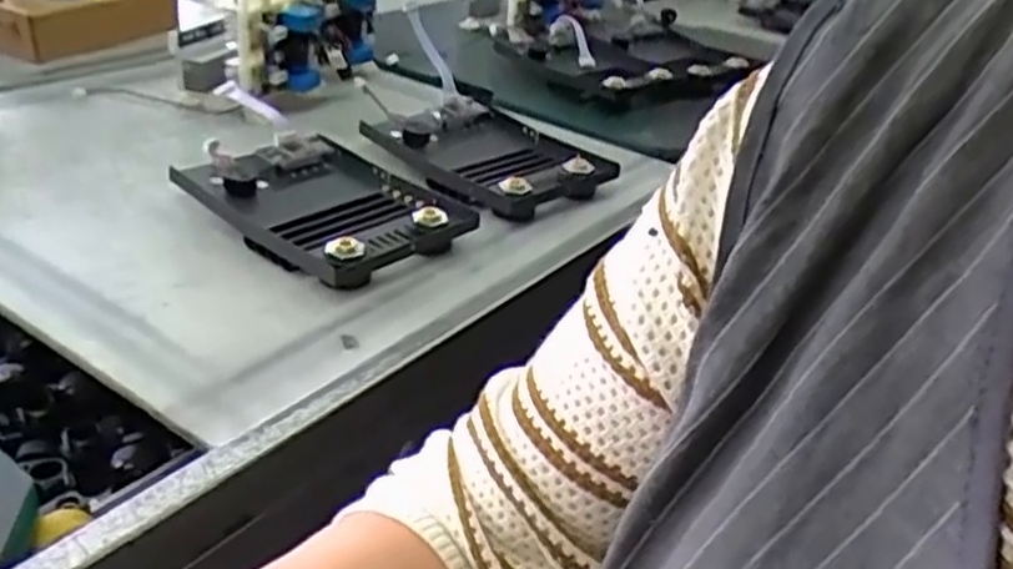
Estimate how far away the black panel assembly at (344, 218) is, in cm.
74.7
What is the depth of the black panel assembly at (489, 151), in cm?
88.6
